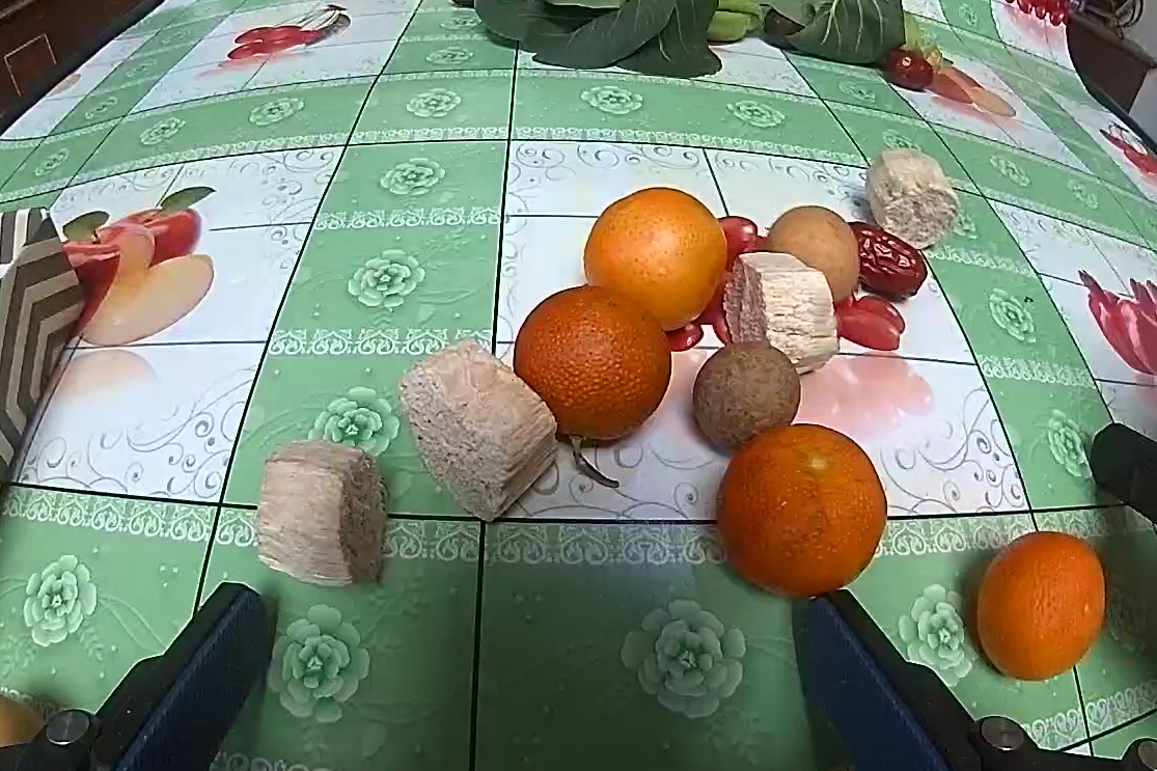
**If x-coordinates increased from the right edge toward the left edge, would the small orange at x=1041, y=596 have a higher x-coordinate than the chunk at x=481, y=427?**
no

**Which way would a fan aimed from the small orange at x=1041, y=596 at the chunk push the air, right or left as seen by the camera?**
left

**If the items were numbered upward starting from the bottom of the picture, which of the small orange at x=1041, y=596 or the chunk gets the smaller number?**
the small orange

